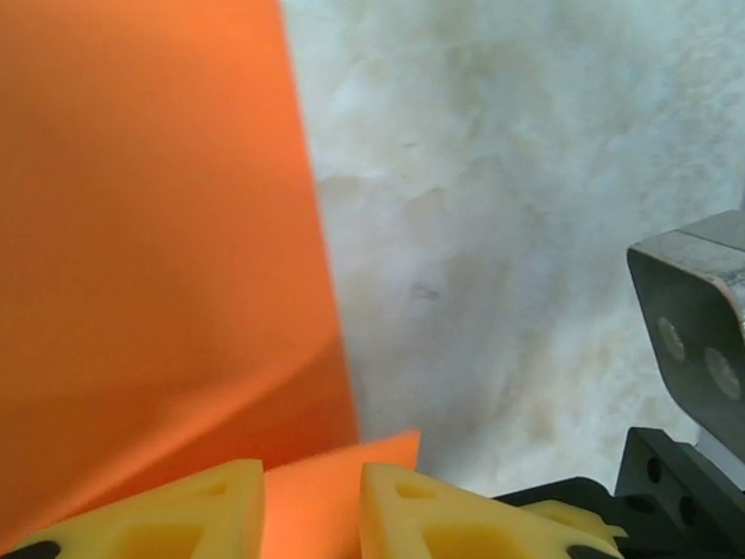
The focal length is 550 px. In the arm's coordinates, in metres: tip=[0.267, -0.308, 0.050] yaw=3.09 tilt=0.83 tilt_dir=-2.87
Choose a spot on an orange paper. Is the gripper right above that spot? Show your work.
Orange paper: at (104, 317)
Spot straight below the gripper: (199, 423)
Offset right in the image ≈ -0.018 m
Offset up in the image ≈ 0.026 m
Image right, in the arm's axes = (cos(yaw), sin(yaw)) = (cos(3.09), sin(3.09)) = (-0.999, 0.052)
Image up, in the arm's axes = (-sin(yaw), cos(yaw)) = (-0.052, -0.999)
Move = offset right * image right + offset up * image up = -0.018 * (-0.999, 0.052) + 0.026 * (-0.052, -0.999) = (0.017, -0.027) m
Goal = tip + move = (0.267, -0.308) + (0.017, -0.027) = (0.284, -0.335) m
Length of the move = sqrt(0.017^2 + (-0.027)^2) = 0.032 m
Lined up (within 0.02 m)? 0.032 >= 0.02, so no
